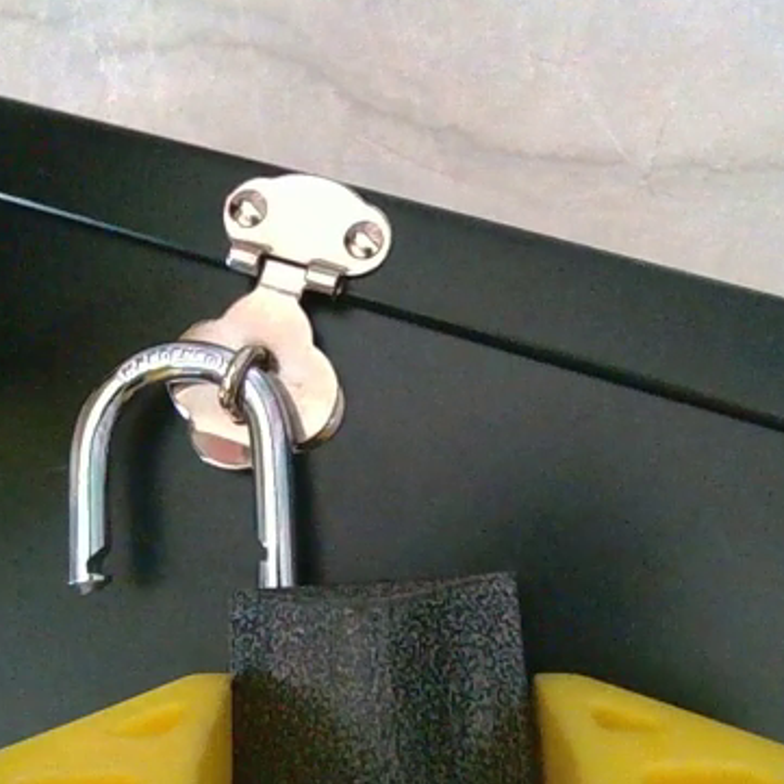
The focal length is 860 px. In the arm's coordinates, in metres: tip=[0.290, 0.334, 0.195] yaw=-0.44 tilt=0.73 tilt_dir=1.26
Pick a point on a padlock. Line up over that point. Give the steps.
Padlock: at (370, 713)
Spot straight below the gripper: (385, 722)
Offset right in the image ≈ -0.001 m
Offset up in the image ≈ 0.002 m
Image right, in the arm's axes = (cos(yaw), sin(yaw)) = (cos(-0.44), sin(-0.44)) = (0.905, -0.426)
Image up, in the arm's axes = (-sin(yaw), cos(yaw)) = (0.426, 0.905)
Move = offset right × image right + offset up × image up = -0.001 × (0.905, -0.426) + 0.002 × (0.426, 0.905) = (0.000, 0.002) m
Target = tip + move = (0.290, 0.334) + (0.000, 0.002) = (0.290, 0.336) m
Distance to move = √(0.000² + 0.002²) = 0.002 m
Lined up before moving (within 0.02 m)? 0.002 < 0.02, so yes
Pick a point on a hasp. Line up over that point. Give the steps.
Hasp: at (309, 235)
Spot straight below the gripper: (385, 722)
Offset right in the image ≈ -0.009 m
Offset up in the image ≈ 0.057 m
Image right, in the arm's axes = (cos(yaw), sin(yaw)) = (cos(-0.44), sin(-0.44)) = (0.905, -0.426)
Image up, in the arm's axes = (-sin(yaw), cos(yaw)) = (0.426, 0.905)
Move = offset right × image right + offset up × image up = -0.009 × (0.905, -0.426) + 0.057 × (0.426, 0.905) = (0.016, 0.055) m
Target = tip + move = (0.290, 0.334) + (0.016, 0.055) = (0.306, 0.389) m
Distance to move = √(0.016² + 0.055²) = 0.057 m
Lined up before moving (within 0.02 m)? 0.057 ≥ 0.02, so no
